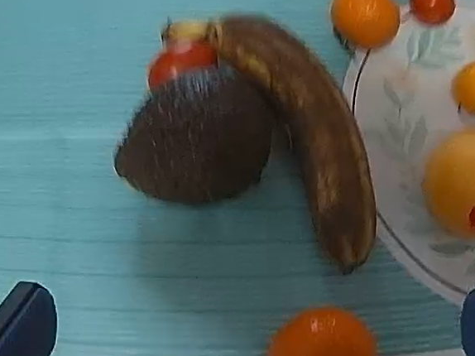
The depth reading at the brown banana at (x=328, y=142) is 235 mm.
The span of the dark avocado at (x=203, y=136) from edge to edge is 60 mm.
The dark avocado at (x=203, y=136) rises 57 mm from the table.
